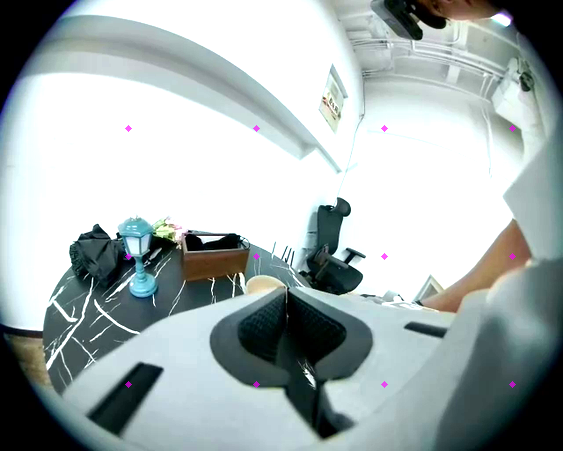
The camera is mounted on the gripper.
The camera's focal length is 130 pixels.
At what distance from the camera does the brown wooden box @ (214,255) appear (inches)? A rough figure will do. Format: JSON {"estimate_in": 14}
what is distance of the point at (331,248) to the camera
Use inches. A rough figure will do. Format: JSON {"estimate_in": 55}
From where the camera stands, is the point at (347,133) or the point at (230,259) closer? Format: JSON {"estimate": "point at (230,259)"}
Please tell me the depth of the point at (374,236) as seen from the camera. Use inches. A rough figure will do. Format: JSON {"estimate_in": 50}
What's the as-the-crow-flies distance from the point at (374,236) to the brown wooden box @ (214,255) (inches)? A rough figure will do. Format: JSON {"estimate_in": 60}
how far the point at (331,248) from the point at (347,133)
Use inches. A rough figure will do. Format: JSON {"estimate_in": 50}
